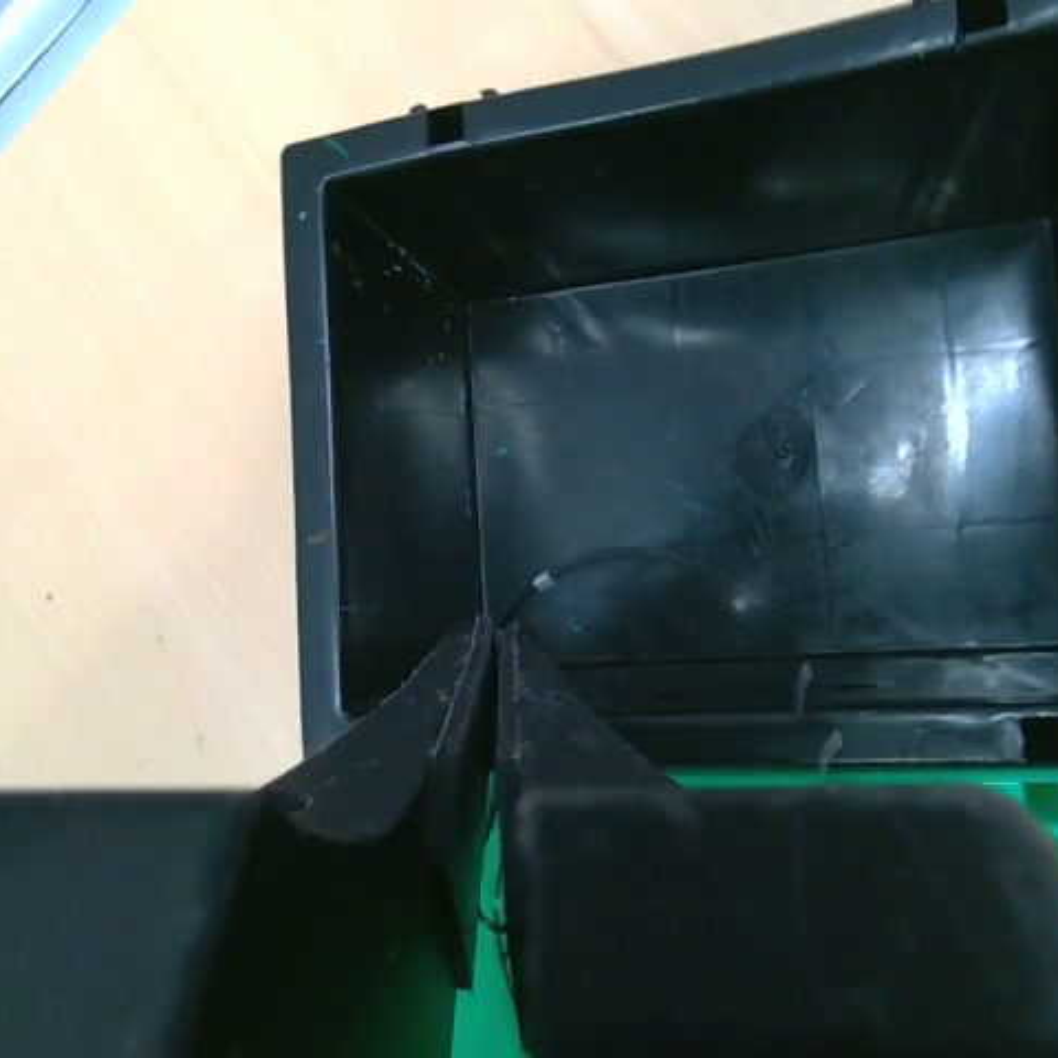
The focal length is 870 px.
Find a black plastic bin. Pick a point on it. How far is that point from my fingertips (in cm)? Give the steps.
Where the fingertips would meet: at (497, 635), depth ≈ 14.9 cm
Black plastic bin: at (776, 373), depth ≈ 21.0 cm
Ahead = object depth − fingertip depth = 21.0 − 14.9 = 6.1 cm
Right of the fingertips ≈ 6.6 cm
Down from the fingertips ≈ -5.7 cm
Total distance = √(ahead² + right² + down²) = √(6.1² + 6.6² + (-5.7)²) = 10.6 cm
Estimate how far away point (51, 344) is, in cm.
27.5
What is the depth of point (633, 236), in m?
0.197
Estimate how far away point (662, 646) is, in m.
0.217
